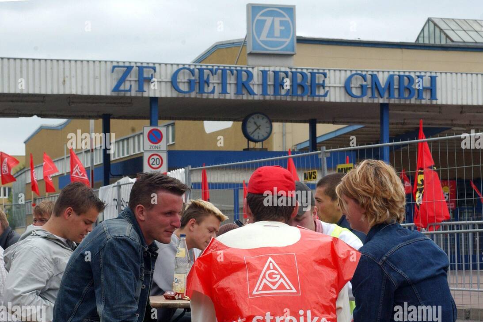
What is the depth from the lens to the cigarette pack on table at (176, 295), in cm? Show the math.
Edge pixels: (163, 295), (185, 295)
Actual size parallel to the image plane ~ 16.8 cm
Size in the image = 185 - 163 = 22 px
Focal length ~ 760 px
Distance = focal length * actual size / size in the image = 760 * 16.8 / 22 = 580.4 cm
